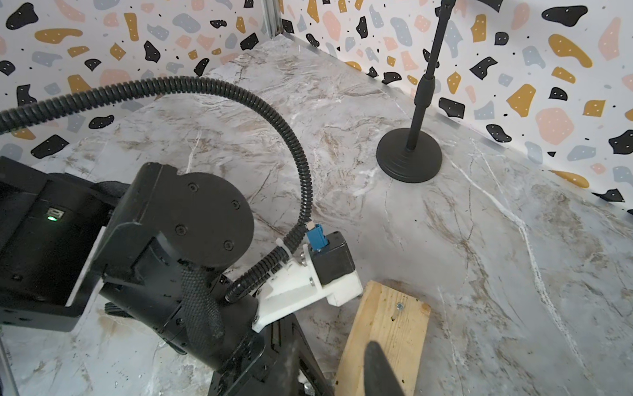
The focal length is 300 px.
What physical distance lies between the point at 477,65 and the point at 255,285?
0.522m

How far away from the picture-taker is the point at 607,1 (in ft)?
1.158

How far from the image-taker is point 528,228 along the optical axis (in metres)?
0.436

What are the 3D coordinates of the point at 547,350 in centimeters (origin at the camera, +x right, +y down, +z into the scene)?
(27.9, 17.0, 34.7)

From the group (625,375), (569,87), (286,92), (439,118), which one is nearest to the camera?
(625,375)

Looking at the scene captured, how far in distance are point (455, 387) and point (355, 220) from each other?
0.232 metres

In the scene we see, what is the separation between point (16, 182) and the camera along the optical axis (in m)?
0.182

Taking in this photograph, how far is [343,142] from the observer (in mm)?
557

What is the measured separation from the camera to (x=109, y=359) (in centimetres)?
37.7

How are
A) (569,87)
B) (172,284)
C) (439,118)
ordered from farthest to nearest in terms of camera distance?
1. (439,118)
2. (569,87)
3. (172,284)

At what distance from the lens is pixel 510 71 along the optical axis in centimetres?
47.7

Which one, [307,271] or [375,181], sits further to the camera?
[375,181]

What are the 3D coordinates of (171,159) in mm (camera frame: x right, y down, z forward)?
(-263, -66, 556)

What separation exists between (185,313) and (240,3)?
0.768 meters

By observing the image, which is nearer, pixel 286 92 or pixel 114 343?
pixel 114 343

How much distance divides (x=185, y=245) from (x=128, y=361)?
307 millimetres

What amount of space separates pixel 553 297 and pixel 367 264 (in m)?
0.246

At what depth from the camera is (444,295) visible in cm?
39.0

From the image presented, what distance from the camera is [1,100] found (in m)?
0.549

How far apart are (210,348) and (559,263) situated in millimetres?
458

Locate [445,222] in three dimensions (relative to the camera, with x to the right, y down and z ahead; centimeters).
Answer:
(20.1, 3.5, 45.0)

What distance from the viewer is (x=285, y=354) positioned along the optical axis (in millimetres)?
89

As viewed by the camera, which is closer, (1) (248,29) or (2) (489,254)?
(2) (489,254)
